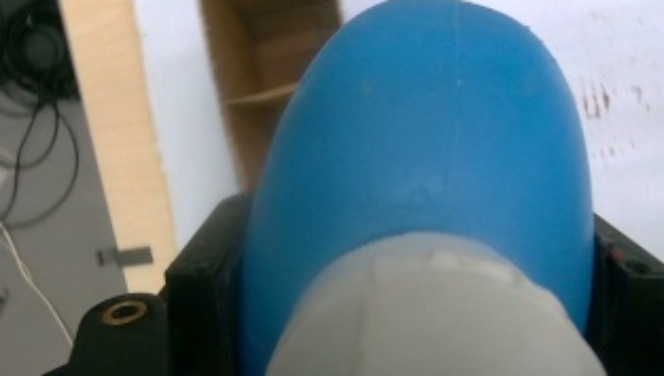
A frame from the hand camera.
Check the photo: how much farther is point column 145, row 58 than point column 211, row 294? About 441 mm.
Locate the bottle and estimate the distance from the camera (millimeters). column 418, row 149, 73 mm
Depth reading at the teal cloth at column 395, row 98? Teal cloth not found.
